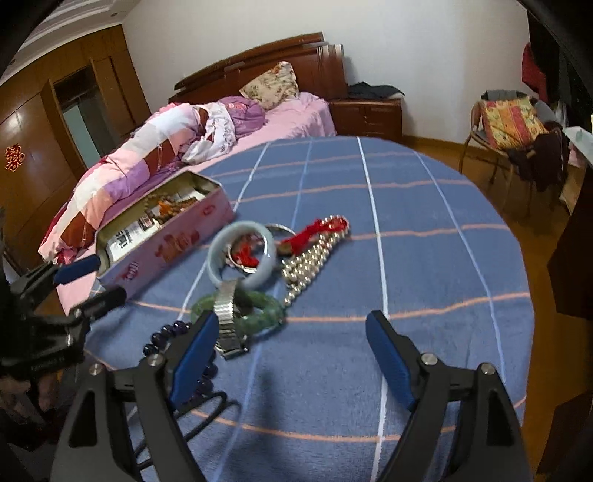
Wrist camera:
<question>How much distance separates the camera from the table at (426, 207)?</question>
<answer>Approximately 8.6 inches.</answer>
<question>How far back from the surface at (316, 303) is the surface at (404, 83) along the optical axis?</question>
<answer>43.6 inches farther.</answer>
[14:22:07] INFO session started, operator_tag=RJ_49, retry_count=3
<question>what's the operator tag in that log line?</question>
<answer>RJ_49</answer>
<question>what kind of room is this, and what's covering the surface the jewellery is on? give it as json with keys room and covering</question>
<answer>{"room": "bedroom", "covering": "blue checked cloth"}</answer>
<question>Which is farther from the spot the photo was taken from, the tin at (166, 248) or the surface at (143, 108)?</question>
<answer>The surface at (143, 108) sits farther back.</answer>
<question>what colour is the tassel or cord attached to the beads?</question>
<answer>bright red</answer>
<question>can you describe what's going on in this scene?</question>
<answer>a few bits of jewellery, including bangles, strings of beads and a metal watch, are lying on a cloth-covered table next to an open box. black gripper fingers with blue pads reach in from the bottom and left edges. behind the table there's a bed with rumpled bedding, a wooden nightstand and a chair with a cushion on it.</answer>
